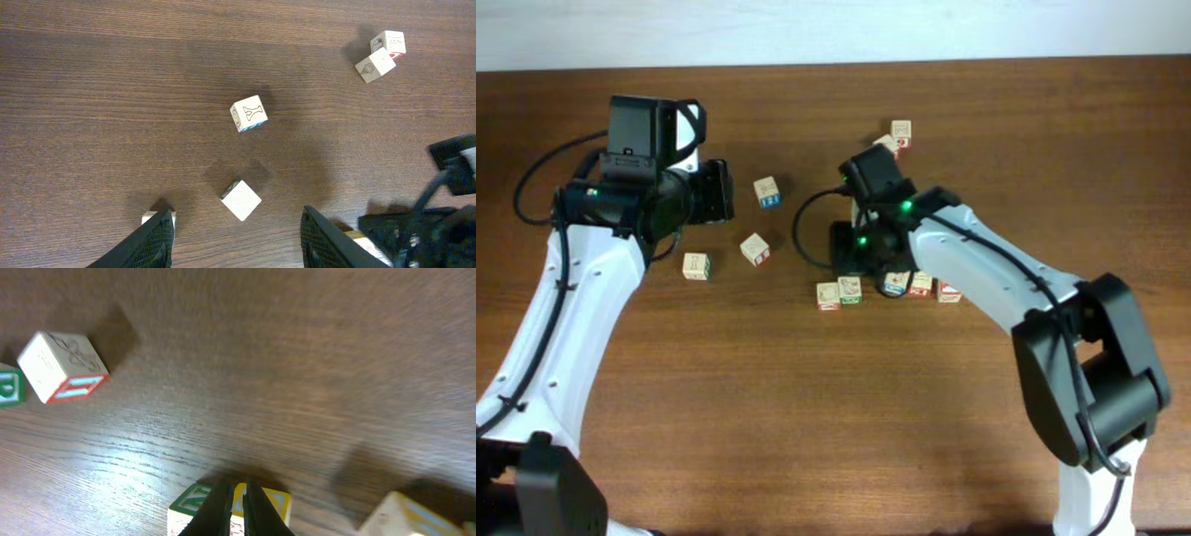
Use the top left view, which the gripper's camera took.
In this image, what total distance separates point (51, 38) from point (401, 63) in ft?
1.523

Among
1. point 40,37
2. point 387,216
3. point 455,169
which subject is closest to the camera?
point 455,169

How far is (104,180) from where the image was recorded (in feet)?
0.839

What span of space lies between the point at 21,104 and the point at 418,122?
0.498 meters

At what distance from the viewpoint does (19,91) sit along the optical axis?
0.255 metres

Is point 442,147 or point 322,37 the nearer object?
point 442,147

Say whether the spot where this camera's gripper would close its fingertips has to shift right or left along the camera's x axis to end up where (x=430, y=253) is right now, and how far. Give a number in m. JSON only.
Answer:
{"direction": "right", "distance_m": 0.145}

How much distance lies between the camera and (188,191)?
270 millimetres

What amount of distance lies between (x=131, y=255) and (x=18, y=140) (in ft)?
0.899

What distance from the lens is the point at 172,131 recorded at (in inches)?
10.94

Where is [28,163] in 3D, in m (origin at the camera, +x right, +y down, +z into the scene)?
(-0.215, 0.029, 0.245)

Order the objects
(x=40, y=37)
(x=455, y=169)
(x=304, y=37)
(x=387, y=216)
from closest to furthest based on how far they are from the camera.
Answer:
(x=455, y=169) < (x=387, y=216) < (x=40, y=37) < (x=304, y=37)

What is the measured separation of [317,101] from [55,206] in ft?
1.057

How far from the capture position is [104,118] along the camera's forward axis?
0.266m

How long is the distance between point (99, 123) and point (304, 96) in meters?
0.249

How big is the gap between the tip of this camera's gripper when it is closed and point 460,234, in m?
0.183

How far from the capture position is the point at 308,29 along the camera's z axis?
0.337 metres

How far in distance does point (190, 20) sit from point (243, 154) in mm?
181

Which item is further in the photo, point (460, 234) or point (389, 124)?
point (389, 124)

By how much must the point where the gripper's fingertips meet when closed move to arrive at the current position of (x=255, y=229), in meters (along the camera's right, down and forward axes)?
(0.021, 0.074, 0.181)

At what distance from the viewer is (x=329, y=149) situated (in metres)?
0.311

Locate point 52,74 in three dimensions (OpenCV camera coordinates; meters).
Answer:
(-0.205, -0.066, 0.264)

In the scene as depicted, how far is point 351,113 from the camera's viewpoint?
32.6 centimetres

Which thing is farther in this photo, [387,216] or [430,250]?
[387,216]

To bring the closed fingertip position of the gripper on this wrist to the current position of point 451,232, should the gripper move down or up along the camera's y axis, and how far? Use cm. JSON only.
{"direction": "down", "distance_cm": 3.8}

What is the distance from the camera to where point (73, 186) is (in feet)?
0.817

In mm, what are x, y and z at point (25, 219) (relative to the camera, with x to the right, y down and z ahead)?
(-210, 84, 236)
